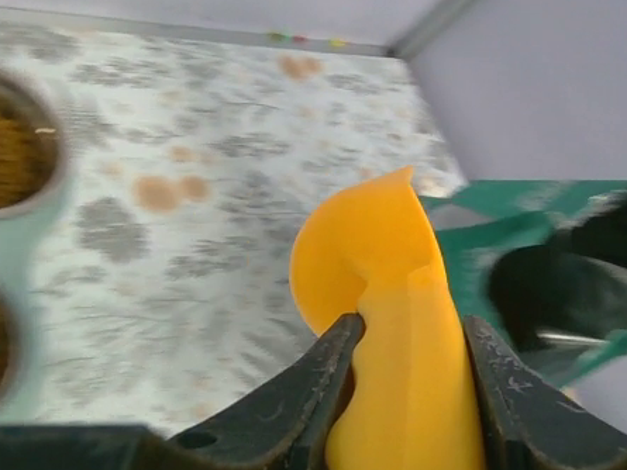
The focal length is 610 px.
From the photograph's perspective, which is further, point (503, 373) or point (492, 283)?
point (492, 283)

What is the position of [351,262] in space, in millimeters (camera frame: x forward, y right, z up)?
(165, 11, -7)

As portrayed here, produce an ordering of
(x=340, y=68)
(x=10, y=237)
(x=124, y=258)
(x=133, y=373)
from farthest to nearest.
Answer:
(x=340, y=68) → (x=124, y=258) → (x=133, y=373) → (x=10, y=237)

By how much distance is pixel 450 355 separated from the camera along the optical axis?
10.9 centimetres

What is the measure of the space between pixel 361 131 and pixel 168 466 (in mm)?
800

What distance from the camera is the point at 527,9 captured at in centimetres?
83.8

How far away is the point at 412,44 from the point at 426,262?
0.882m

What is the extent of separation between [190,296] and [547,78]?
59.2 cm

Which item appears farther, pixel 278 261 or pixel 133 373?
pixel 278 261

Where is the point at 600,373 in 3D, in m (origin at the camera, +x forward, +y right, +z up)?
(0.855, 0.435, -0.211)

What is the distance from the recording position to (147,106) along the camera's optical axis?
2.067 feet

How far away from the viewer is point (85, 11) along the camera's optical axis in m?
0.643

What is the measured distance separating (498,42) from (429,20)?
12.0cm

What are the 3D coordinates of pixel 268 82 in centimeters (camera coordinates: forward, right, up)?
(75.6, -5.0, 18.4)

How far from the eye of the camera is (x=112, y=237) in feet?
1.788

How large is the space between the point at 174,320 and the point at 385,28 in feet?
1.979

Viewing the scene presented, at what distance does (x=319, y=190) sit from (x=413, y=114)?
0.931 feet

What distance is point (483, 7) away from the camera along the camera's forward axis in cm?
88.6

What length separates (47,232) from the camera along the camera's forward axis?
51.4 centimetres

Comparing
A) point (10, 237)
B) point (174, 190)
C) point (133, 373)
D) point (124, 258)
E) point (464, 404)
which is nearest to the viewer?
point (464, 404)

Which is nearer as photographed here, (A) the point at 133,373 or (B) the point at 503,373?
(B) the point at 503,373

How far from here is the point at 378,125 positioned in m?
0.855

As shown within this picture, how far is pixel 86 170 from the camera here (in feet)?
1.838
